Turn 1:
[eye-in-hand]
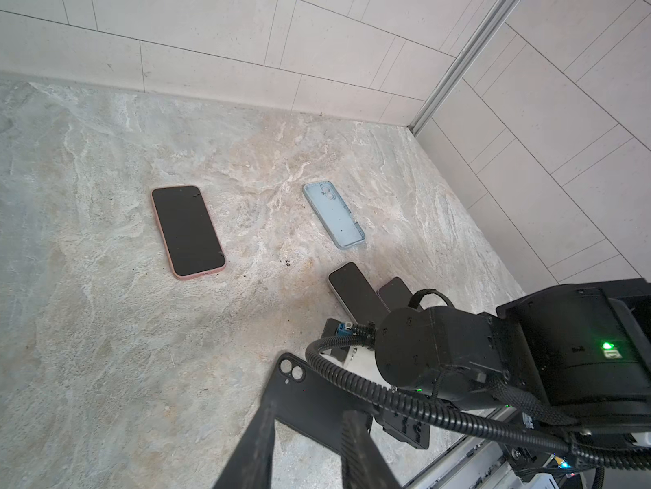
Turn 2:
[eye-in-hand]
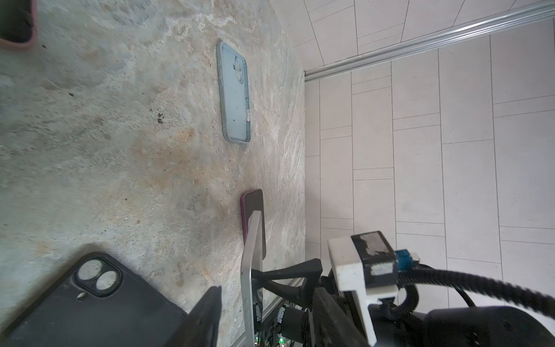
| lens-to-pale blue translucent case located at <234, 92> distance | 348 millimetres. |
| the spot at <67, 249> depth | 154 millimetres. |
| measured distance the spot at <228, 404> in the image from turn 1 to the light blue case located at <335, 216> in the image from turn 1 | 359 millimetres. |
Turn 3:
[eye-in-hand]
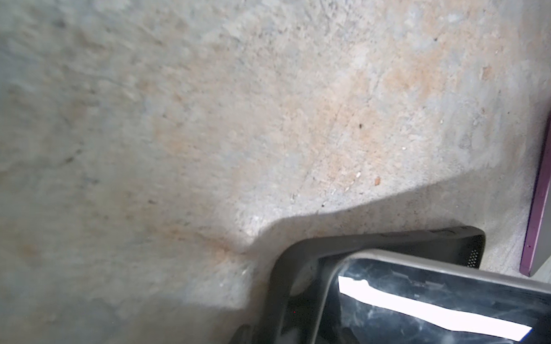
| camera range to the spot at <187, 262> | 81 millimetres. |
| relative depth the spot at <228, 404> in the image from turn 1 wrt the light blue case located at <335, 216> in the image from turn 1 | -247 millimetres. |
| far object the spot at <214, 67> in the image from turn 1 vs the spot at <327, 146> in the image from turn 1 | The spot at <327, 146> in the image from turn 1. |
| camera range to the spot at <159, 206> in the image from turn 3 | 74 millimetres. |
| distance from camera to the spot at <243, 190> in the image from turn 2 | 373 millimetres. |
